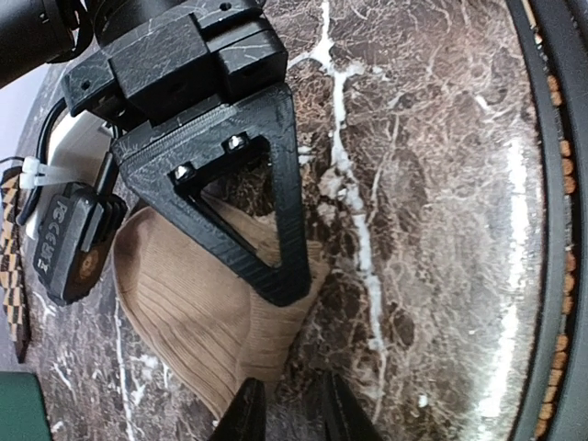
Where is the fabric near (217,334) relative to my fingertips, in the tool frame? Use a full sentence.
Measured from the fingertips in the end effector's frame, the fabric near (217,334) lies 0.035m to the left, 0.021m down and 0.045m forward.

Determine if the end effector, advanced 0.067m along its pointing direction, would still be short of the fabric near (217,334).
No.

